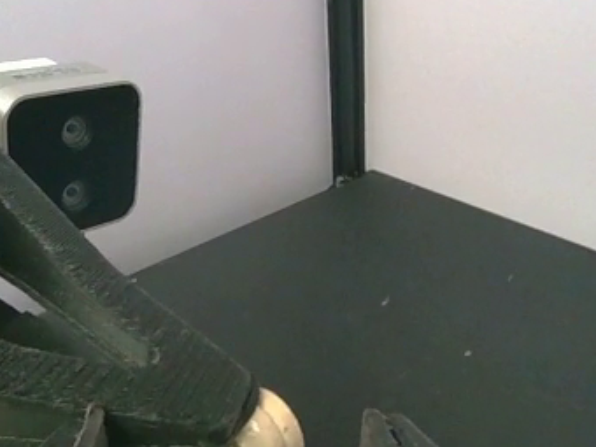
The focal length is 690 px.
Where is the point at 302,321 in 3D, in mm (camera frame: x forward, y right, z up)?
(562, 2, -79)

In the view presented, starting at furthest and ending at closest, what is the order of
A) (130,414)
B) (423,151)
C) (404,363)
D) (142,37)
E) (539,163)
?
(423,151), (539,163), (142,37), (404,363), (130,414)

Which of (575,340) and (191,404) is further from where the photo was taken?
(575,340)

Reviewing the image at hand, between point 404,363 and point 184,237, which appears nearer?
point 404,363

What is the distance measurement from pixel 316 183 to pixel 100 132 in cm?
69.2

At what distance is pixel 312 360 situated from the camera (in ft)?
1.70

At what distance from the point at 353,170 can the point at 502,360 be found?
0.40m

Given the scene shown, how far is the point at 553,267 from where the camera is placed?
619mm

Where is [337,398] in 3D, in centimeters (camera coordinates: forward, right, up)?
(47.9, 2.6, -12.0)

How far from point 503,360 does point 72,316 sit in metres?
0.44

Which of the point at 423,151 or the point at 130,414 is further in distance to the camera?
the point at 423,151

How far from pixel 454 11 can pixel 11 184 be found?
2.103ft

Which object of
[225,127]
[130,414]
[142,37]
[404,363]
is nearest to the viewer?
[130,414]

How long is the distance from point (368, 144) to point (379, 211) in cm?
15.0

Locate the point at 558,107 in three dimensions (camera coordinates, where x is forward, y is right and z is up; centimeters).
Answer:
(65.1, 23.4, 10.5)

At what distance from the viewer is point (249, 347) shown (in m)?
0.53

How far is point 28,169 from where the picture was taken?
164 millimetres

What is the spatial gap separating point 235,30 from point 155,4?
10.0 cm

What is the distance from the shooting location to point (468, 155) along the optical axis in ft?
2.45

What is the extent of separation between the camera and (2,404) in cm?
8.8

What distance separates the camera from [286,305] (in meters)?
0.58

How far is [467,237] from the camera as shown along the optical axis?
26.55 inches

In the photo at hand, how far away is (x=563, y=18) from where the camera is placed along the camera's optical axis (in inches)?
24.34
